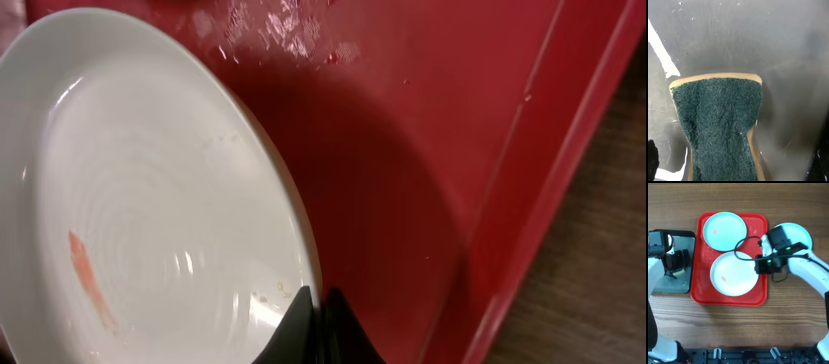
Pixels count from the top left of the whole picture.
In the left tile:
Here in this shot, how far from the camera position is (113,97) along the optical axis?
12.8cm

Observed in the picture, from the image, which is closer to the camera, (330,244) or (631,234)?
(631,234)

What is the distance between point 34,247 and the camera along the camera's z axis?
158mm

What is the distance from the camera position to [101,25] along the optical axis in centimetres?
11.1

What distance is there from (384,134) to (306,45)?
0.144 ft

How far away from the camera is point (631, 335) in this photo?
98mm

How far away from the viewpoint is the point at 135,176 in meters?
0.132

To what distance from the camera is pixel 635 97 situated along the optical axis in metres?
0.086

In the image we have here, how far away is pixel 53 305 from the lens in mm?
159

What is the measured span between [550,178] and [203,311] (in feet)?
0.416

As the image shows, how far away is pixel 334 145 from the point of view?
4.95 inches

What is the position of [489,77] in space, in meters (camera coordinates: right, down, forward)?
(0.052, -0.032, 0.100)

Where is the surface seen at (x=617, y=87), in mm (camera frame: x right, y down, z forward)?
(79, -25, 87)

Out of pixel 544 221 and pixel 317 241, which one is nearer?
pixel 544 221

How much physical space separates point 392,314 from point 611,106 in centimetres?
9.8

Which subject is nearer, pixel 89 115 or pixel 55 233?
pixel 89 115
